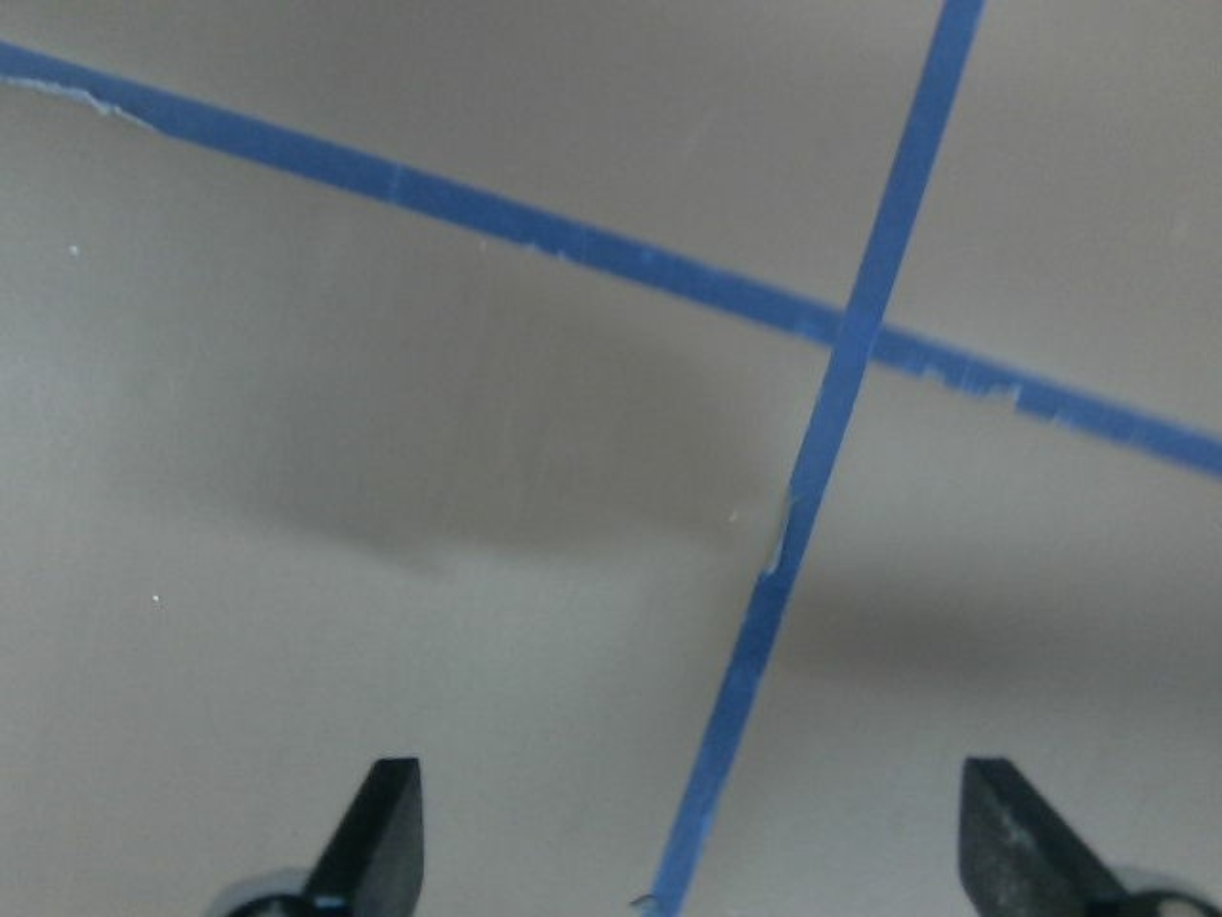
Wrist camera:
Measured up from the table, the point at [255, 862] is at 0 centimetres.
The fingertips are 7 centimetres off the table.
